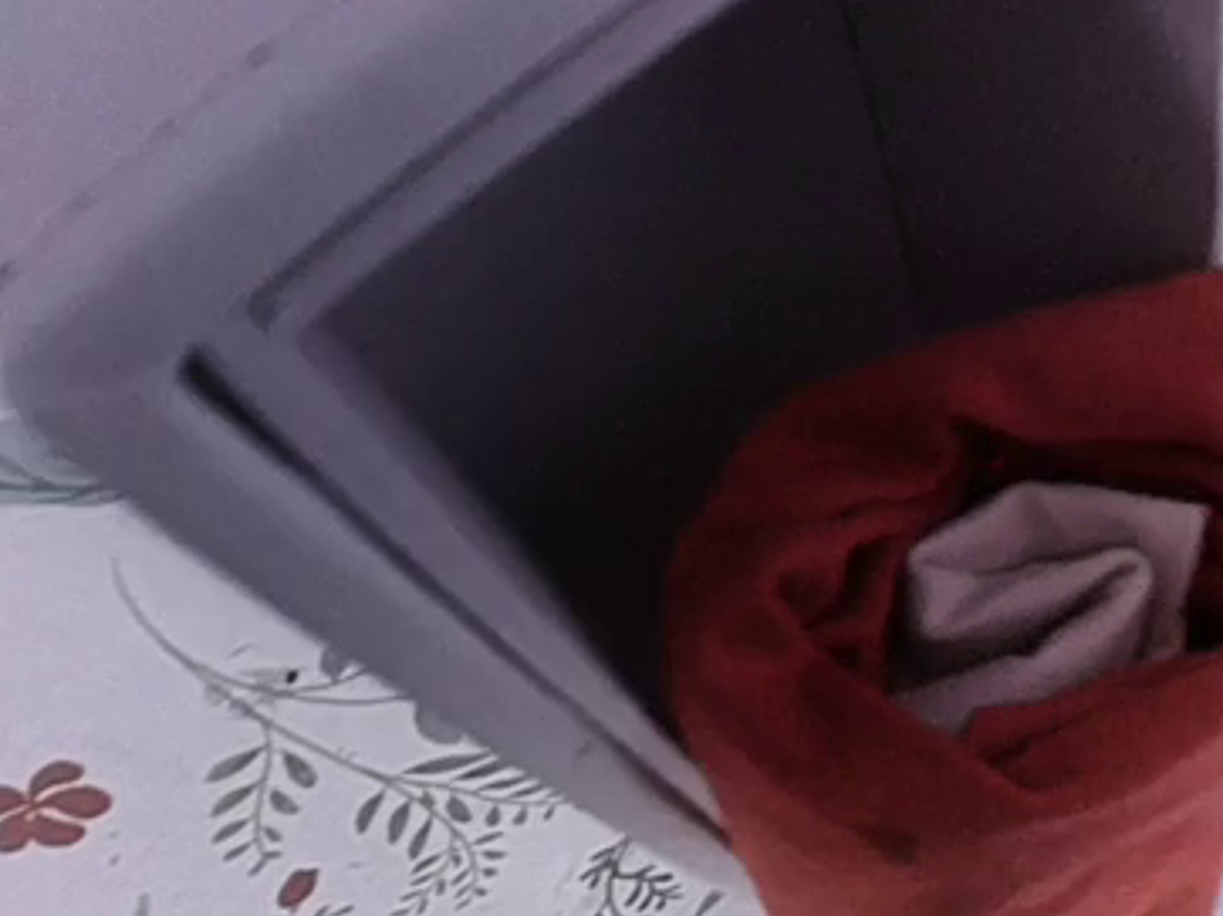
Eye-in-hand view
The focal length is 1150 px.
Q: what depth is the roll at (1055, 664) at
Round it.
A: 3 in
